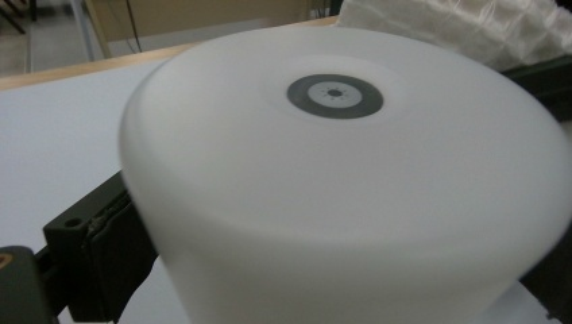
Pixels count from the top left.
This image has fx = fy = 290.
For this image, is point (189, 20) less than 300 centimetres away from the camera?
yes

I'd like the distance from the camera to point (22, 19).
254.2 centimetres

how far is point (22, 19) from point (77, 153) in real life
338.2 centimetres

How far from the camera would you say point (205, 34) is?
156.0 centimetres

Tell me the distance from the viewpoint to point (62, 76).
35.5 centimetres

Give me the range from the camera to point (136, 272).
7.8 centimetres

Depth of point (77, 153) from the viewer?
22.8 centimetres

